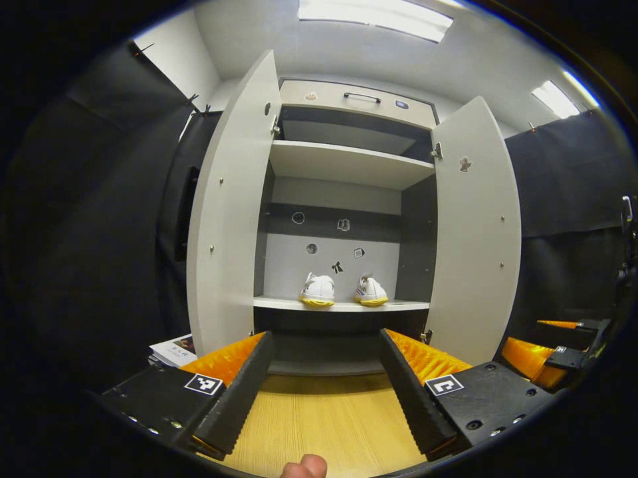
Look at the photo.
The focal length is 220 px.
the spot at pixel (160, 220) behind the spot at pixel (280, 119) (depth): 229 millimeters
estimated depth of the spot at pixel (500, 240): 280 millimeters
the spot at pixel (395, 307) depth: 476 millimeters
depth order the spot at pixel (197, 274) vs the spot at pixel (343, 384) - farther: the spot at pixel (343, 384)
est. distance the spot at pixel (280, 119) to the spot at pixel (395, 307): 694 millimeters
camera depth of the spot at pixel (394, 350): 109 millimeters
